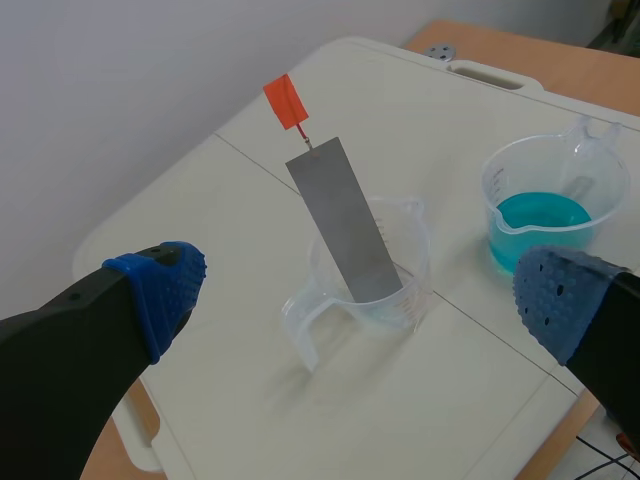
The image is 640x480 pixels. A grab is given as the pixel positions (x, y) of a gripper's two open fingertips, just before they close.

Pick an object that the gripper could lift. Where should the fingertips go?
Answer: [[260, 128], [324, 119]]

